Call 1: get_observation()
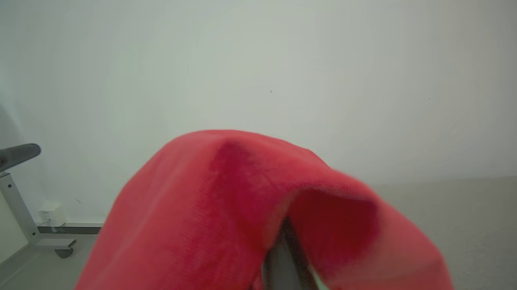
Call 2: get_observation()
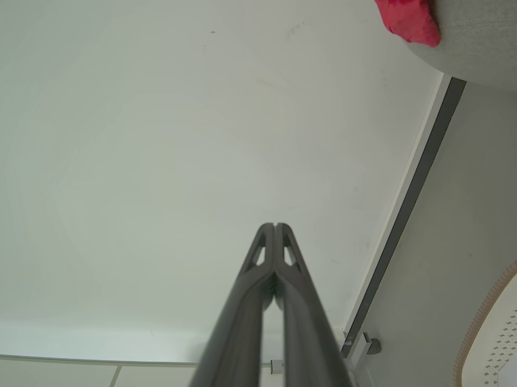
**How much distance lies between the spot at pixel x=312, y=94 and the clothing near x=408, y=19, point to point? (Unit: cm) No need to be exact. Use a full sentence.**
From the spot at pixel x=312, y=94 to the clothing near x=408, y=19 it is 37cm.

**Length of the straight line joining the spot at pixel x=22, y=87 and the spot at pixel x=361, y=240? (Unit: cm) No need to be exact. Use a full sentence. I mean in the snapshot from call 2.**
distance from the spot at pixel x=22, y=87 to the spot at pixel x=361, y=240 is roughly 96cm

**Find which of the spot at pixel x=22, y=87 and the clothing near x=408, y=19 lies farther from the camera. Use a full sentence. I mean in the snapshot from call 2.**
Of the spot at pixel x=22, y=87 and the clothing near x=408, y=19, the camera is farther from the spot at pixel x=22, y=87.

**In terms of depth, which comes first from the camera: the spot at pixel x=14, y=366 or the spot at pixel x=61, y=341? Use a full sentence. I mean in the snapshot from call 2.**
Between the spot at pixel x=61, y=341 and the spot at pixel x=14, y=366, the nearer to the camera turns out to be the spot at pixel x=14, y=366.

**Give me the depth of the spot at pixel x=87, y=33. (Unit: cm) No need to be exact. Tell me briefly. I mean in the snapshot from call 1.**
The depth of the spot at pixel x=87, y=33 is 62cm.

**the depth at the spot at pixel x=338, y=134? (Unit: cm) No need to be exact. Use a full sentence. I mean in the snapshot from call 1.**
The range from the camera to the spot at pixel x=338, y=134 is 70cm.

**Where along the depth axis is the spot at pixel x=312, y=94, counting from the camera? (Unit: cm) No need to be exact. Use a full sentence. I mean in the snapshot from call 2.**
From the look of it, the spot at pixel x=312, y=94 is 62cm from the camera.

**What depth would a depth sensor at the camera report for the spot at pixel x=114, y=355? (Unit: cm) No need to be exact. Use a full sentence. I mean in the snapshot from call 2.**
The image puts the spot at pixel x=114, y=355 at a depth of 107cm.

